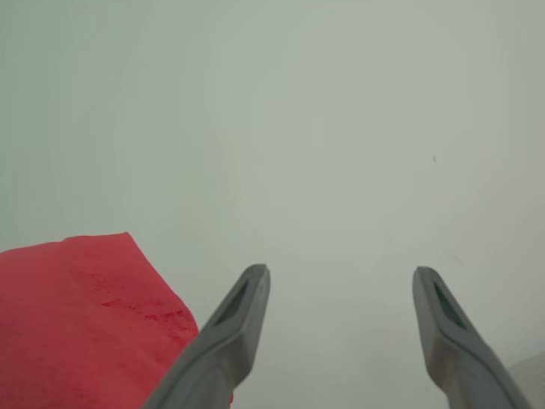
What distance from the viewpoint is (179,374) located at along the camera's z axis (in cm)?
7.4

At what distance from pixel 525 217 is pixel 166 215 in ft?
1.89

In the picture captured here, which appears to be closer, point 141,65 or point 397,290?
point 397,290

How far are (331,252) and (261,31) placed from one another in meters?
0.34

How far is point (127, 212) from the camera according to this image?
67.6 cm

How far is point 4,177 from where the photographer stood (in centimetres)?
74.0

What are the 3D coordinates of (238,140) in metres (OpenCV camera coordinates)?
(-0.051, -0.097, 0.601)

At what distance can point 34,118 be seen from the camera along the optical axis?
70.2 cm

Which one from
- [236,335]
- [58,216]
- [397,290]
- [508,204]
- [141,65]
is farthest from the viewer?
[58,216]

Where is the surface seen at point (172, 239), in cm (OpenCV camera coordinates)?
(-16.8, 6.1, 65.9)

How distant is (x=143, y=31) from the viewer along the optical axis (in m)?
0.62

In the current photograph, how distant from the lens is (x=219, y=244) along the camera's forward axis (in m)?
0.64

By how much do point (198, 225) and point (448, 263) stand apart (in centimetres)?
41.3

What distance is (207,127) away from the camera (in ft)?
2.01

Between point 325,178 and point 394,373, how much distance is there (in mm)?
357

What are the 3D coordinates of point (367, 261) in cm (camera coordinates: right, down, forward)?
(14.9, 9.0, 56.5)

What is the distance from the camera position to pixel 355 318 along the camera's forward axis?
0.58 m

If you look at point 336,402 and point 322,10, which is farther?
point 336,402

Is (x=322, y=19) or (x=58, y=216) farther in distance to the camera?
(x=58, y=216)

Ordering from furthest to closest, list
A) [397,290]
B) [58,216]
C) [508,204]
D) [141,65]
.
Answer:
1. [58,216]
2. [141,65]
3. [397,290]
4. [508,204]

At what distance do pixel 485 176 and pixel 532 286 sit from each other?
0.19 m

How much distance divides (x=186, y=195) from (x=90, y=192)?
6.86 inches

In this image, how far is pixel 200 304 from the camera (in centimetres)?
66.0
